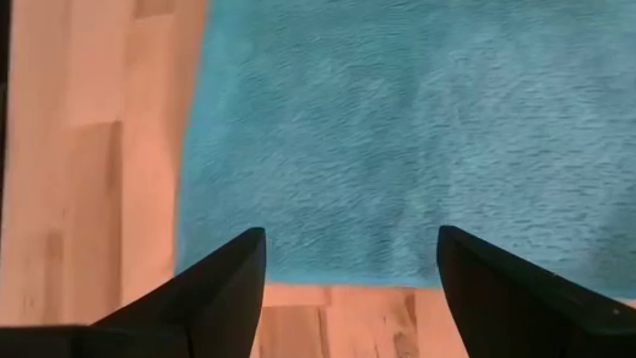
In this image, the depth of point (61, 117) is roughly 10.6 in.
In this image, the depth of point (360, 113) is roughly 8.9 in.
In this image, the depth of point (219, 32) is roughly 9.8 in.
